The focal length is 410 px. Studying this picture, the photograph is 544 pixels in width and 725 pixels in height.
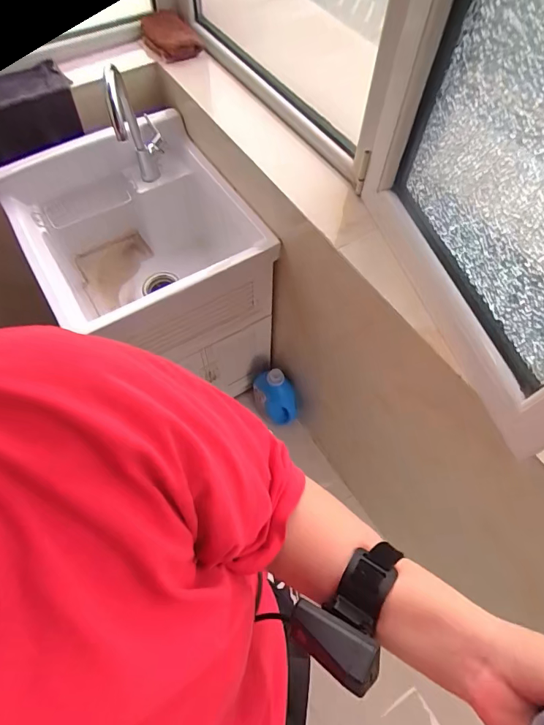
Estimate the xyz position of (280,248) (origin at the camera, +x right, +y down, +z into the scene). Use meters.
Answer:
(0.021, -0.282, 1.026)

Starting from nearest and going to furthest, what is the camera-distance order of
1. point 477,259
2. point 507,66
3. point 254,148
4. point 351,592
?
point 351,592 < point 507,66 < point 477,259 < point 254,148

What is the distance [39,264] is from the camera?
1.047m

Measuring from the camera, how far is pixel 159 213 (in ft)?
3.707

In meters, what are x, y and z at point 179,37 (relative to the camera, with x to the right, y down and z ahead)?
(-0.226, -0.793, 1.009)

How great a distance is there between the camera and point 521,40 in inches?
18.73

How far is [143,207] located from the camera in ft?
3.636

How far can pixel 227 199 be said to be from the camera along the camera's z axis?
117.3 centimetres

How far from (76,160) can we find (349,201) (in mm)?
715

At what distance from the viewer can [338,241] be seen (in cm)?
84.4

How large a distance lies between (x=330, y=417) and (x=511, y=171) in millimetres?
819

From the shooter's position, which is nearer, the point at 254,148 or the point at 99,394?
the point at 99,394

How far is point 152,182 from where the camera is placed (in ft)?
3.719

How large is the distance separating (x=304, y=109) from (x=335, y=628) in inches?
45.59

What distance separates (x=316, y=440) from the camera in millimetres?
1330

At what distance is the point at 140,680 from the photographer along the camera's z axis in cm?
20.3

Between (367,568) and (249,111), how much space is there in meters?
1.317

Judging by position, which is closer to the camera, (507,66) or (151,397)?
(151,397)

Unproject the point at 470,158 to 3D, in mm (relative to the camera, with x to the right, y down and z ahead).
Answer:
(290, -298, 604)

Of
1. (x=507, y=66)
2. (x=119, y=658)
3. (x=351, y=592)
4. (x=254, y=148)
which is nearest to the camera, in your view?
(x=119, y=658)

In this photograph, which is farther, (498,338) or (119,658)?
(498,338)

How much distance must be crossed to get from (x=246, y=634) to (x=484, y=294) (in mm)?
579

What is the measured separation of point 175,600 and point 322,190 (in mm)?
1045
